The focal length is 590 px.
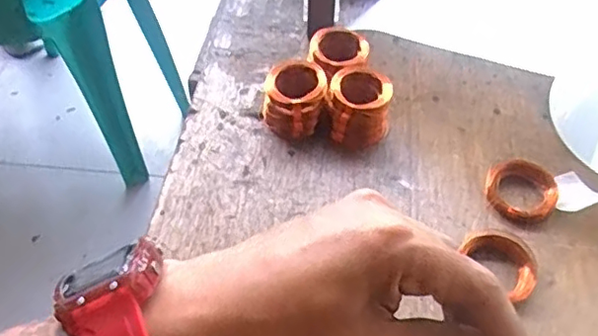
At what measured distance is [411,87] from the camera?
53.4 centimetres

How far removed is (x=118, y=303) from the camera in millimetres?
231

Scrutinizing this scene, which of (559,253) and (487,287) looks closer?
(487,287)

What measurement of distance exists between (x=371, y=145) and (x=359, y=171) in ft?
0.089

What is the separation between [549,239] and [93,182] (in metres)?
1.095

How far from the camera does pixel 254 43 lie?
22.54 inches

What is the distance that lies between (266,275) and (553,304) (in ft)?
0.794

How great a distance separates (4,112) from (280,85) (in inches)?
47.40

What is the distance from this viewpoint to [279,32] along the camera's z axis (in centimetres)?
59.0

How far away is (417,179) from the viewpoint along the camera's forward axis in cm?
46.3

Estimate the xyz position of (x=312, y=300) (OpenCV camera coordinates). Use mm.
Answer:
(5, 52, 232)

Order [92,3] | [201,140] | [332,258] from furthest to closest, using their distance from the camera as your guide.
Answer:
[92,3] > [201,140] > [332,258]

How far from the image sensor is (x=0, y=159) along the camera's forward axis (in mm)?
1382

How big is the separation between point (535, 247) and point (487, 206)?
0.045 meters

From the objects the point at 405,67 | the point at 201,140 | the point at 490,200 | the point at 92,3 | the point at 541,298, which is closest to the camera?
the point at 541,298

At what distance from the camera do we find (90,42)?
3.547ft

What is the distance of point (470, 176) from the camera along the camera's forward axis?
0.466 metres

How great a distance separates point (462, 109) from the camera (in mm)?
518

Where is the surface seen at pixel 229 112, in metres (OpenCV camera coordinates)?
(-0.060, -0.048, 0.510)

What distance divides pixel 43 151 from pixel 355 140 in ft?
3.685

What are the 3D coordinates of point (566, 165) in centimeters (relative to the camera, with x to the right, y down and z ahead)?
(21.4, -0.2, 47.4)

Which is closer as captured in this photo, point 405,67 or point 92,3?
point 405,67

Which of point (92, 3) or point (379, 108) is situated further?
point (92, 3)
